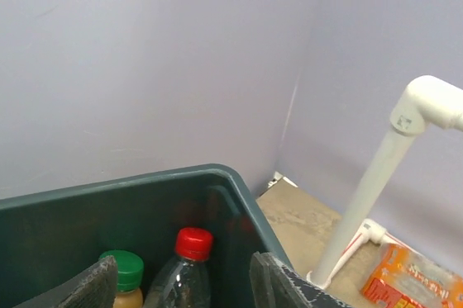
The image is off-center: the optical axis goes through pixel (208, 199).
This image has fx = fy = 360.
Could you estimate the x, y, z coordinates of the bottle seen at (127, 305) relative to the camera? I'd like them in mm, and the axes are x forward, y right, z down.
Answer:
(311, -71, 93)
